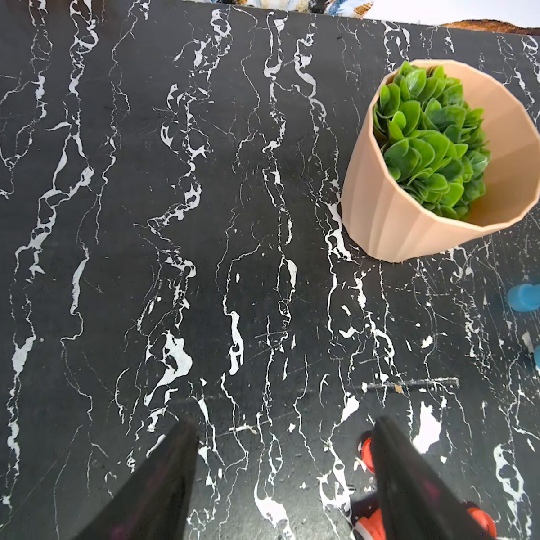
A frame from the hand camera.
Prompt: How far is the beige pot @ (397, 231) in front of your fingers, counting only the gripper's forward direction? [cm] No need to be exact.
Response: 15 cm

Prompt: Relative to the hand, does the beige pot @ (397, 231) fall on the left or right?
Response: right

